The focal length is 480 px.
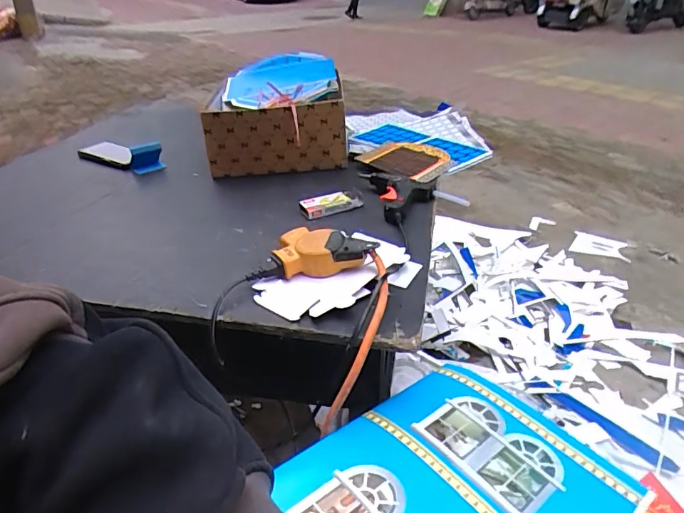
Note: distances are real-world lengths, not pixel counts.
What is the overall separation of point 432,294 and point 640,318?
52.5 cm

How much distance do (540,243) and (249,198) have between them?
3.718 feet

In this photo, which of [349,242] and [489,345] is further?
[489,345]

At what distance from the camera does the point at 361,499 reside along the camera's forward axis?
38.3 centimetres

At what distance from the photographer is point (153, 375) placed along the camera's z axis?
0.27 m

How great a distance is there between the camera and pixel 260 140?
0.74 meters

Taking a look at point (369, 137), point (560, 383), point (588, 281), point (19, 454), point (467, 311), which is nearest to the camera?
point (19, 454)

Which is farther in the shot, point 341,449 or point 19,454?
point 341,449

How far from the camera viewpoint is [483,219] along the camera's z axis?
1834 mm

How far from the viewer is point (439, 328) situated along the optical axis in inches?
46.70

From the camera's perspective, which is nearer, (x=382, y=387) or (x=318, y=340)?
(x=318, y=340)

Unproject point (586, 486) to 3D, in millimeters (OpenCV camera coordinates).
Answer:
(207, 196, 421)

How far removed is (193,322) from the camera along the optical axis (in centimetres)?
48.8

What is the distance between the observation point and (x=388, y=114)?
1076mm

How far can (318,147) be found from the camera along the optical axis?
778 mm

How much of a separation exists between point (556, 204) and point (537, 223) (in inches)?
12.68

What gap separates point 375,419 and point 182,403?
24.6 cm

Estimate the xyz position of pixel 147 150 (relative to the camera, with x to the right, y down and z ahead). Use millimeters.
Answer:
(-373, -204, 893)

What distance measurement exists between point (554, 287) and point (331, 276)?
100.7 centimetres

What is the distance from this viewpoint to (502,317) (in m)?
1.24

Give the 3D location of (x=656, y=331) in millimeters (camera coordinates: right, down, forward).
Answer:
(749, 179, 1195)

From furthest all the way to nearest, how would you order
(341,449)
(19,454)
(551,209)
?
(551,209) → (341,449) → (19,454)

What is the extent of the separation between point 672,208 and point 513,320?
1390 mm
